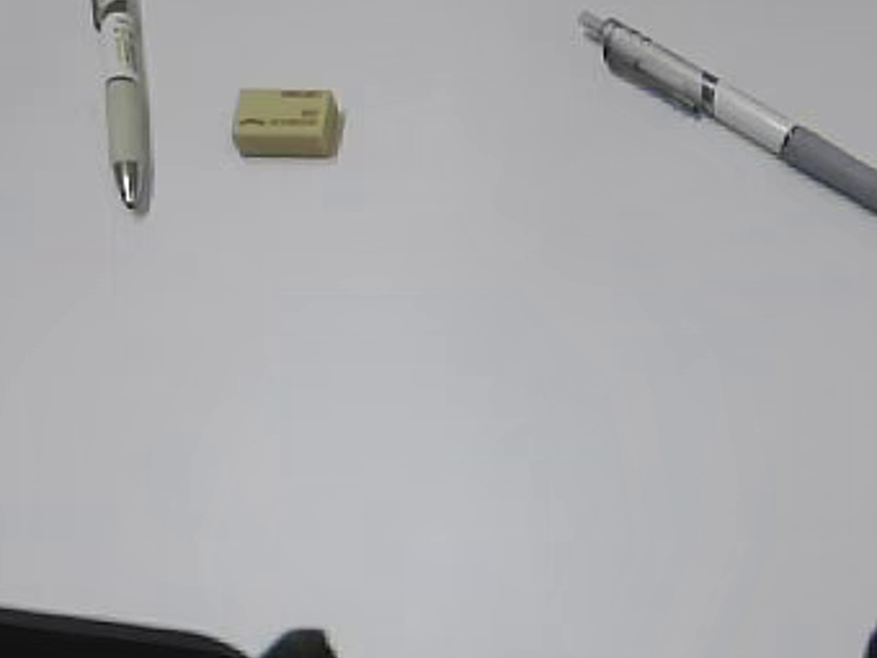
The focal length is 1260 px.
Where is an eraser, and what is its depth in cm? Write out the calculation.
Pixel: (277, 125)
Opposite edges: (236, 122), (341, 122)
Size in pixels = 341 - 236 = 105 px
Real size: about 3.5 cm
Depth = focal length * real size / size in pixels = 1260 * 3.5 / 105 = 42.0 cm
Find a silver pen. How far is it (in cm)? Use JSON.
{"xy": [638, 55], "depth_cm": 43.7}
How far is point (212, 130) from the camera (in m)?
0.444
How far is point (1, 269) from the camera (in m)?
0.422
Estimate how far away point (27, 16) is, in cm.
47.6
